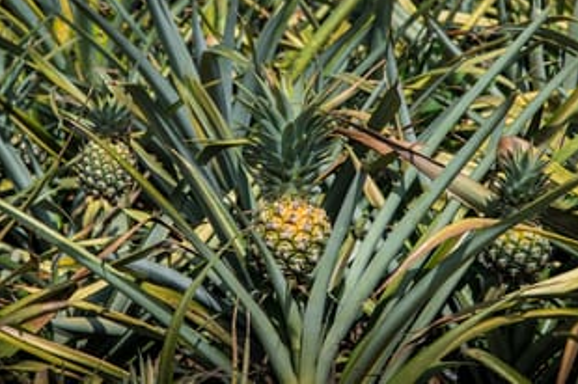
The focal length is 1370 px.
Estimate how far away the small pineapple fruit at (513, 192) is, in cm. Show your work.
Edge pixels: (531, 145), (513, 284)
Physical span: about 23.5 cm
Span in the image = sqrt((531 - 513)^2 + (284 - 145)^2) = 140 px
Distance = focal length * physical span / span in the image = 1370 * 23.5 / 140 = 230.0 cm
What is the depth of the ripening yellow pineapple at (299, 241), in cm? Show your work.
Edge pixels: (294, 195), (294, 277)
Physical span: about 13.2 cm
Span in the image = 277 - 195 = 82 px
Distance = focal length * physical span / span in the image = 1370 * 13.2 / 82 = 220.5 cm
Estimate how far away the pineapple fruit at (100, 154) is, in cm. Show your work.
Edge pixels: (108, 96), (108, 200)
Physical span: about 19.9 cm
Span in the image = 200 - 96 = 104 px
Distance = focal length * physical span / span in the image = 1370 * 19.9 / 104 = 262.1 cm
